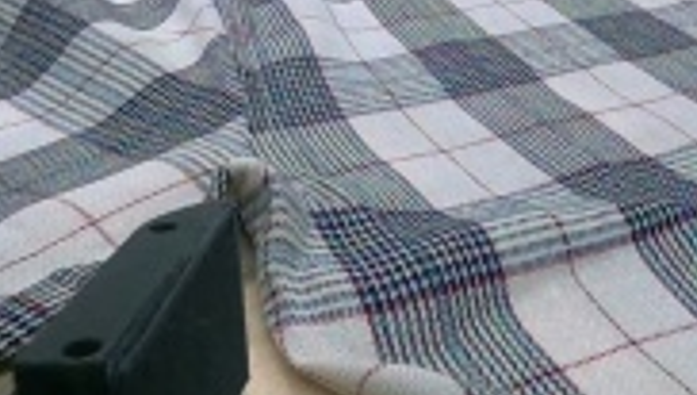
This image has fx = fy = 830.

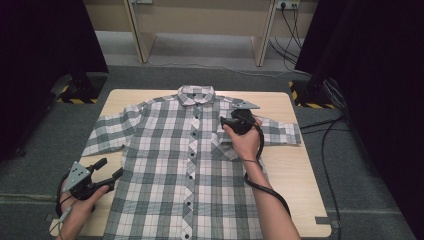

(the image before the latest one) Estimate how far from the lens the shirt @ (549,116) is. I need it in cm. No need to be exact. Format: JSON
{"estimate_cm": 26}
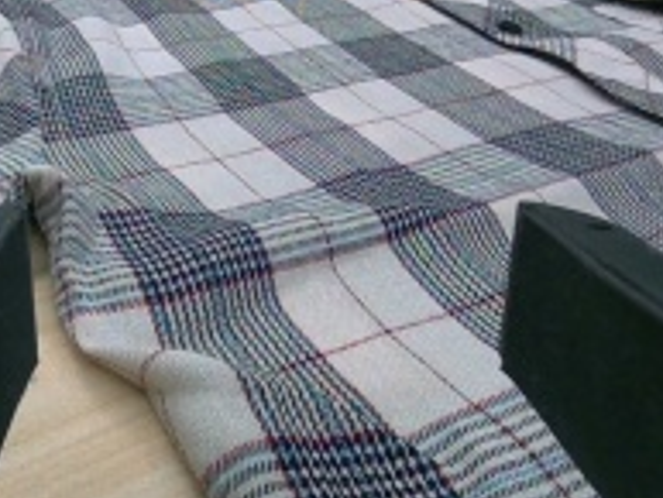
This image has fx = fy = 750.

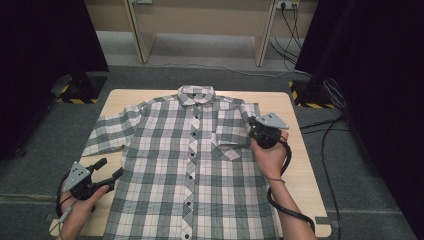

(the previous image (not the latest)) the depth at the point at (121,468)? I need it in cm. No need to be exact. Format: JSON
{"estimate_cm": 15}
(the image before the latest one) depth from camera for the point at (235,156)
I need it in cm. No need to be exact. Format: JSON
{"estimate_cm": 24}
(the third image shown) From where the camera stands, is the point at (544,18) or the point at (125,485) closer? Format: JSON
{"estimate": "point at (125,485)"}
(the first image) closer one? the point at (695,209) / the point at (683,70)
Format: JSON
{"estimate": "point at (695,209)"}
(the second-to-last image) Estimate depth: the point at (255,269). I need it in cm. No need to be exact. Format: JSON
{"estimate_cm": 19}
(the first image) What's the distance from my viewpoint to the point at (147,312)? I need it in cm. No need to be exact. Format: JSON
{"estimate_cm": 8}
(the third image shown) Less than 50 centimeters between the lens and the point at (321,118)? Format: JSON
{"estimate": true}
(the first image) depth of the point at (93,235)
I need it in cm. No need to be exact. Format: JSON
{"estimate_cm": 21}
